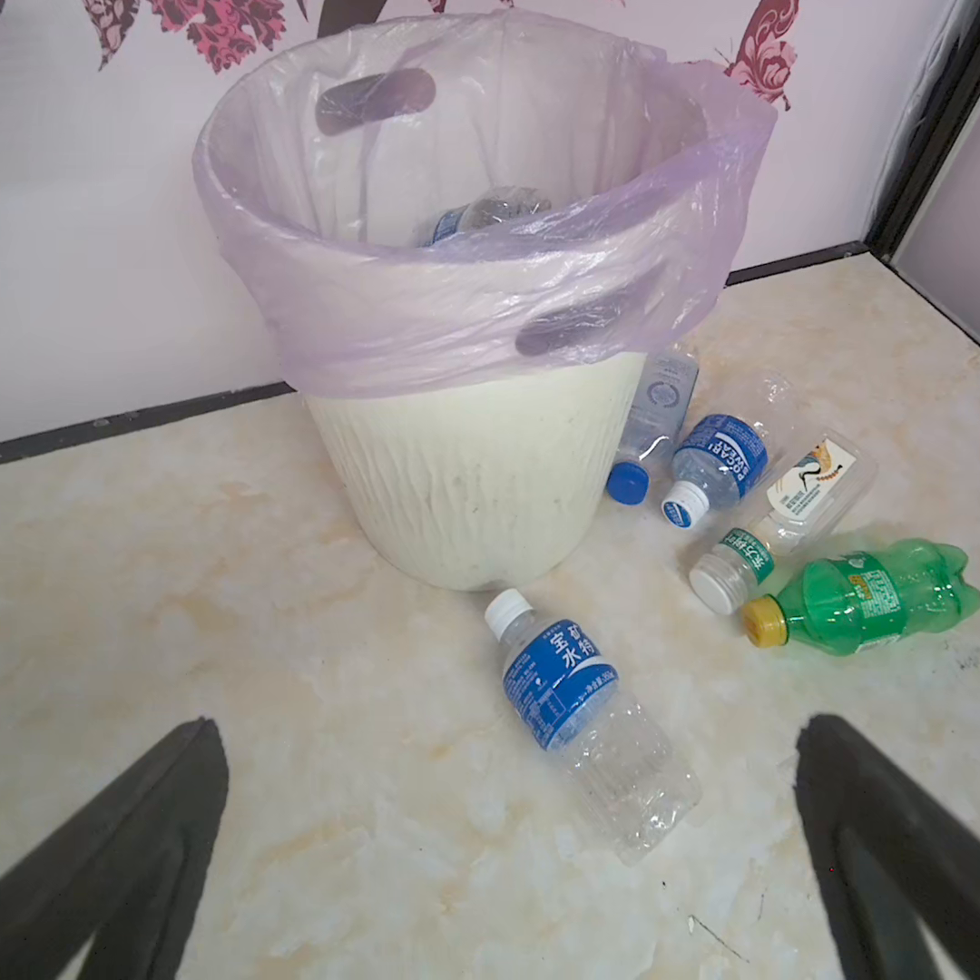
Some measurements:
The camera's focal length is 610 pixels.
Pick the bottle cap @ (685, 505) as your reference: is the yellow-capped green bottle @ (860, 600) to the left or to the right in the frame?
Right.

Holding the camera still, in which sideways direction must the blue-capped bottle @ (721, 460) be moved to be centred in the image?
Left.

